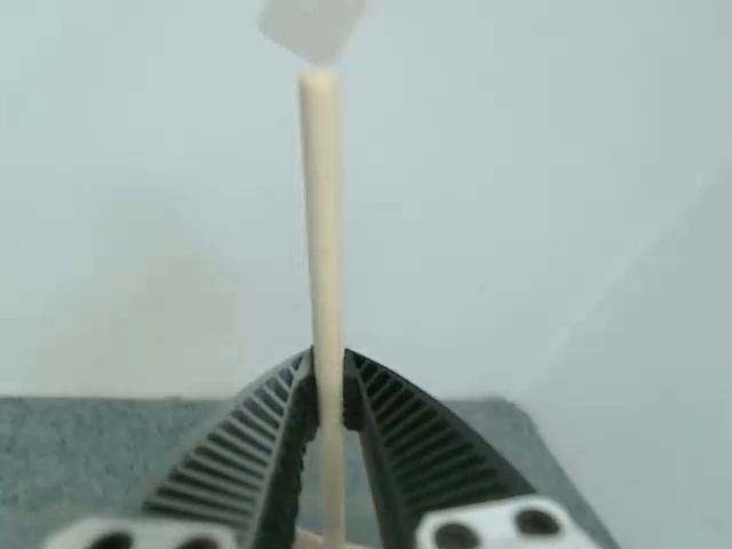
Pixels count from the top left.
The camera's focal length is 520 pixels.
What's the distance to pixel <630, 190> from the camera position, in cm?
Approx. 56.0 cm
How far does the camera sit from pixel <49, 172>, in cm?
Approx. 32.1 cm
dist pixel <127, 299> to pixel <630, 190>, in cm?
Approx. 50.8 cm
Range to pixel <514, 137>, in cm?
Approx. 44.8 cm
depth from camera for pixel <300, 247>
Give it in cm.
Approx. 42.8 cm
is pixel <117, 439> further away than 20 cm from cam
Yes
